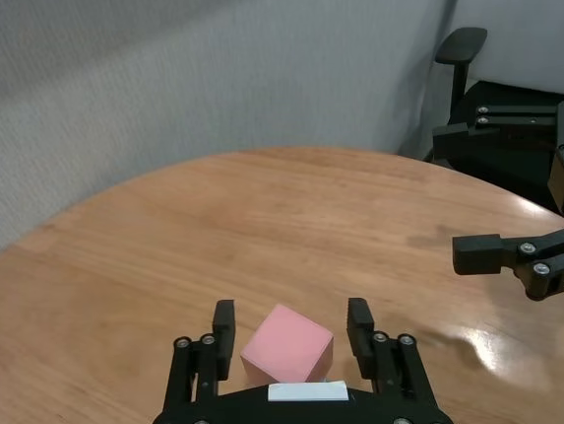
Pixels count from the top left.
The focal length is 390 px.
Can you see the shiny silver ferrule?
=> No.
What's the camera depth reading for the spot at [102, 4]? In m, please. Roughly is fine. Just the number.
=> 0.35
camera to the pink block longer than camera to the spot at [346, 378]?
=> No.
